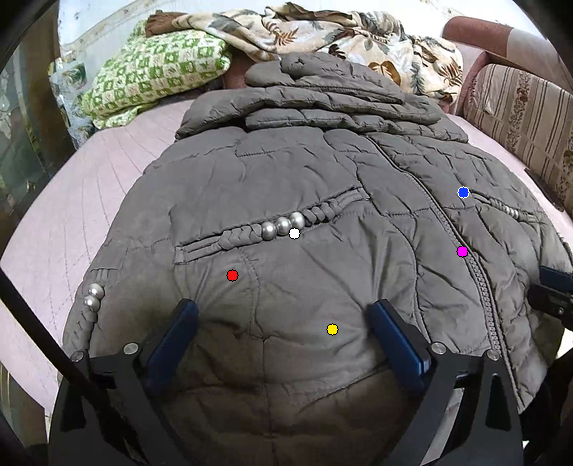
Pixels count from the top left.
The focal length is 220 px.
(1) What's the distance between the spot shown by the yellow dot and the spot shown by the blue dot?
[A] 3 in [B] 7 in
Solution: [B]
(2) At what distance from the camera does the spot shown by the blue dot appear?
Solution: 6 in.
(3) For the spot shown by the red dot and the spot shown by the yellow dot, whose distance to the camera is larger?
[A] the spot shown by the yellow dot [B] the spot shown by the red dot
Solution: [B]
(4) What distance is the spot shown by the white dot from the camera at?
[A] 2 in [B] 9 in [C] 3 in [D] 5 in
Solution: [D]
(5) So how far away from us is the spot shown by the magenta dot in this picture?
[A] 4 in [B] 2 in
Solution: [A]
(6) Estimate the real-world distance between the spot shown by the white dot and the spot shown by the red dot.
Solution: 2 in.
